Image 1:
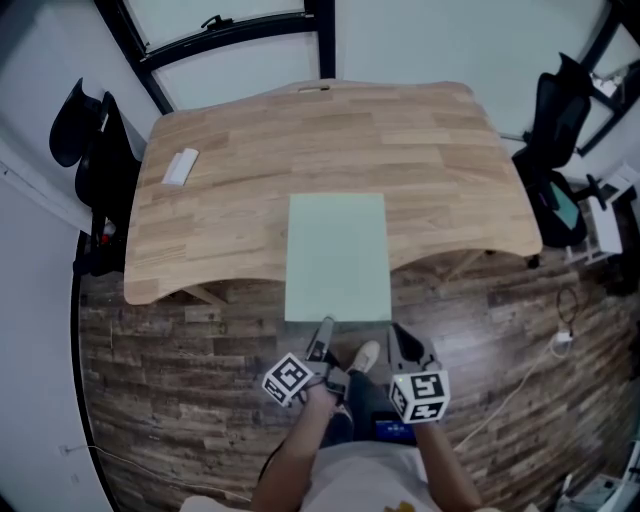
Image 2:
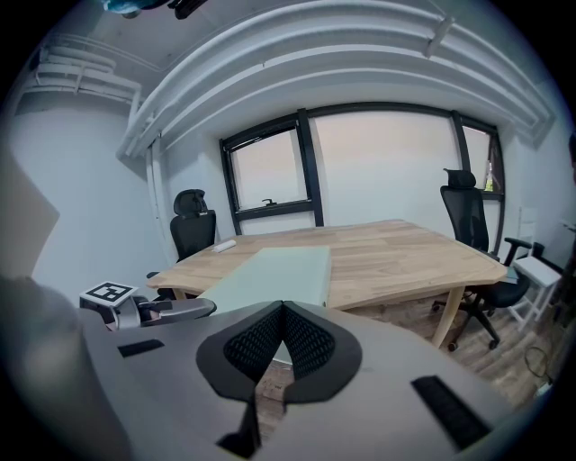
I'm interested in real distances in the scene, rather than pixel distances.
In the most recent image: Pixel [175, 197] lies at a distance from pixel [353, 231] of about 177.1cm.
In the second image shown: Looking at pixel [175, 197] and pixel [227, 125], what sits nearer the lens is pixel [227, 125].
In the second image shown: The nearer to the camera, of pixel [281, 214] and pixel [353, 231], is pixel [353, 231].
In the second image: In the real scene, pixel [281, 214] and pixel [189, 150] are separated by 115.4cm, point to point.
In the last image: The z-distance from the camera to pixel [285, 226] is 129.0cm.
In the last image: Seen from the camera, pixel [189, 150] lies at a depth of 107.3cm.
